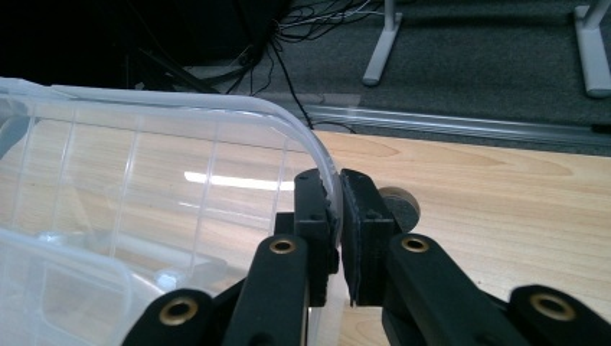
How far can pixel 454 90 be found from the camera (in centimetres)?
121.0

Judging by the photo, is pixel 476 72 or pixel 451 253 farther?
pixel 476 72

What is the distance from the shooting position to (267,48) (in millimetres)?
1637

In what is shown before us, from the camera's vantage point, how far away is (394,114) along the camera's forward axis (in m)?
1.204

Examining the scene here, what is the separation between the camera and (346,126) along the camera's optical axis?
4.018ft

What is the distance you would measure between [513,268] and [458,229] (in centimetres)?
4.6

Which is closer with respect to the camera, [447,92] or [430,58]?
[447,92]

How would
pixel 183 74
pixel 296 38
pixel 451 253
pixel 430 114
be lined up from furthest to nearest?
pixel 296 38, pixel 183 74, pixel 430 114, pixel 451 253

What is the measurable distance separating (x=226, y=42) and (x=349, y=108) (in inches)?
27.40

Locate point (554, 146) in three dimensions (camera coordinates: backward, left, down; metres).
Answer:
(-1.005, -0.806, -0.086)

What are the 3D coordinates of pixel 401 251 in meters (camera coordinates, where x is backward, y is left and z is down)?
(-0.068, -0.021, 0.017)

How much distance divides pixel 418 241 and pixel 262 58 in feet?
5.474

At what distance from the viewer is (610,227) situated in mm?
235

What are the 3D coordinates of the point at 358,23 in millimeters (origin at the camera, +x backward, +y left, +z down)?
(-1602, -274, -766)

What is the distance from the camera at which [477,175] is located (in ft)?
0.926

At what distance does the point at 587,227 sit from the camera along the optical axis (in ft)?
0.782

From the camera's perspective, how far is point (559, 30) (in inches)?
49.90

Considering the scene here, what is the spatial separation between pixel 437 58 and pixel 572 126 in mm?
556

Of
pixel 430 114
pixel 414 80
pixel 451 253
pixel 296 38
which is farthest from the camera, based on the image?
pixel 296 38

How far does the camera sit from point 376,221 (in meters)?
0.076

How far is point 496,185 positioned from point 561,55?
1.318 metres

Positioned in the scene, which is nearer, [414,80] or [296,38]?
[414,80]

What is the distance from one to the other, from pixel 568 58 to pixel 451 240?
1.367 metres
